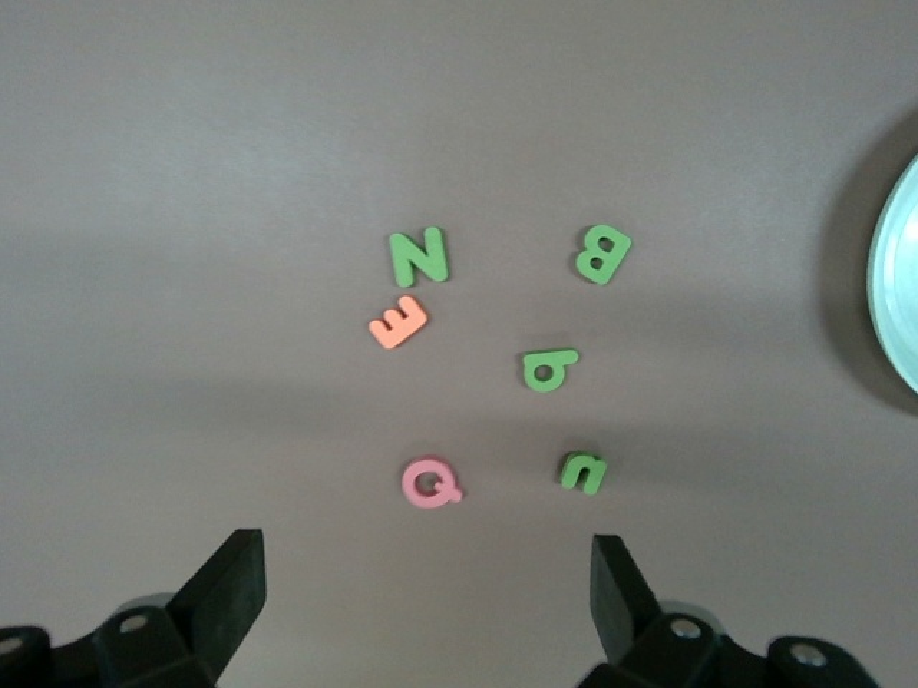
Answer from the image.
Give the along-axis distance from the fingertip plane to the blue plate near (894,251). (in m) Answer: around 0.157 metres
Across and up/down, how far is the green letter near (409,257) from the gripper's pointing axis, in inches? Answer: left by 0.8 inches, up by 4.0 inches
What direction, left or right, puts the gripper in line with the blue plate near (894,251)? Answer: right
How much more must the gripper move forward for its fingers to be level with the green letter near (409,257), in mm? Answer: around 168 millimetres
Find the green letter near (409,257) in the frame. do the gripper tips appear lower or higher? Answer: lower
